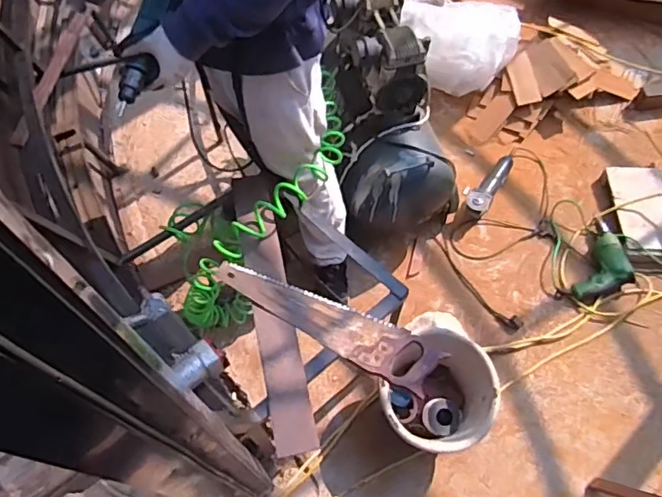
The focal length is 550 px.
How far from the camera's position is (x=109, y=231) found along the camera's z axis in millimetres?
1381

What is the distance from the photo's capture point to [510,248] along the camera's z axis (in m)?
1.620

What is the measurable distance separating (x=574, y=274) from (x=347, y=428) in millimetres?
783

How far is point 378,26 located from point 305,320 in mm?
730

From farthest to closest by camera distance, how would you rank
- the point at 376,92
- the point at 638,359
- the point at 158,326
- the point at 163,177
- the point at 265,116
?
1. the point at 163,177
2. the point at 638,359
3. the point at 376,92
4. the point at 265,116
5. the point at 158,326

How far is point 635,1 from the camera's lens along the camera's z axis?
77.29 inches

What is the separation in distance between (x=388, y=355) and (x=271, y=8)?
2.054ft

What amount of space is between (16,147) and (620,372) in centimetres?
159.0

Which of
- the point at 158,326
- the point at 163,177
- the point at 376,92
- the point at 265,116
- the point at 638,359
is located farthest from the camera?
the point at 163,177

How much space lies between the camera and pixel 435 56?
1.876 metres

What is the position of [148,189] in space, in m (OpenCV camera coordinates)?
(-0.569, -0.183, 1.713)

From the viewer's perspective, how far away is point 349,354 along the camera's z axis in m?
1.027

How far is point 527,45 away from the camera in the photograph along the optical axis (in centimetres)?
181.5

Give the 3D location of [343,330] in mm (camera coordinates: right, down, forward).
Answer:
(25, 157, 1044)

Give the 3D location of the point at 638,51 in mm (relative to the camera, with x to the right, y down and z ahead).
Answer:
(1098, -703, 1954)

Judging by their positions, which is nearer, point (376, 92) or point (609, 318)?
point (376, 92)

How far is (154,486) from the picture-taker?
4.390 ft

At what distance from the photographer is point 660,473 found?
1.346 metres

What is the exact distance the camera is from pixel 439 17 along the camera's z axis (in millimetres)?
1854

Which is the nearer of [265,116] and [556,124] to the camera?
[265,116]

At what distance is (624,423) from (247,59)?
1258 millimetres

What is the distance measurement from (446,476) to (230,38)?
43.81 inches

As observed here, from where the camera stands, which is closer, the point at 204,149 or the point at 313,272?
the point at 313,272
